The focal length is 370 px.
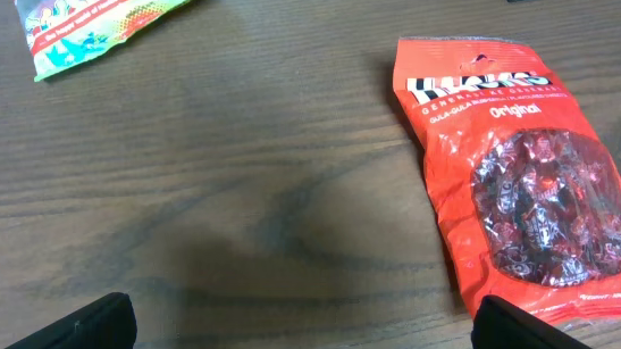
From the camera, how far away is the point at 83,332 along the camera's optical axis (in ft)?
0.246

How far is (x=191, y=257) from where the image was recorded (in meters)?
0.193

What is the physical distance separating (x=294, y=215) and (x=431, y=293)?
0.083 m

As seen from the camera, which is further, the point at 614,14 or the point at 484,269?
the point at 614,14

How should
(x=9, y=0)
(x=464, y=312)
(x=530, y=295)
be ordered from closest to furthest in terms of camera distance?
(x=530, y=295)
(x=464, y=312)
(x=9, y=0)

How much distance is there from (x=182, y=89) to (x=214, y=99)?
0.022 m

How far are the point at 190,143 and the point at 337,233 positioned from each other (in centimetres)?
10.2

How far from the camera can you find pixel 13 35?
0.247m

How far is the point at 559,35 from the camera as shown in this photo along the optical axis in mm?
263

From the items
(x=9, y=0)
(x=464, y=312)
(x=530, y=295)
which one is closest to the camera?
(x=530, y=295)

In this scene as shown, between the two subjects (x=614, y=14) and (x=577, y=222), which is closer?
(x=577, y=222)

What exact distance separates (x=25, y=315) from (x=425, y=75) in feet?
0.802

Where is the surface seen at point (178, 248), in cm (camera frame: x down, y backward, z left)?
(3.9, -19.4, 7.1)

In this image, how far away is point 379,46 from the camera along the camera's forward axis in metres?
0.254

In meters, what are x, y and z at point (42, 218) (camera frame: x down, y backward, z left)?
(0.024, -0.197, 0.148)

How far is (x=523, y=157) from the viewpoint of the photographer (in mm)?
184

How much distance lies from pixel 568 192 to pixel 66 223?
0.261m

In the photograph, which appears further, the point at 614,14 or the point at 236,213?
the point at 614,14

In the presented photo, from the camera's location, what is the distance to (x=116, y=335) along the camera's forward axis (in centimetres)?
8.9

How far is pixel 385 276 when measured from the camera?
193 mm

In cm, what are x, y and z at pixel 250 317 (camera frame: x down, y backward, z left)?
(7.2, -18.2, 3.0)

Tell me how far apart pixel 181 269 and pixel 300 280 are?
63 millimetres

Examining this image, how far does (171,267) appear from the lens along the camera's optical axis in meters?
0.190
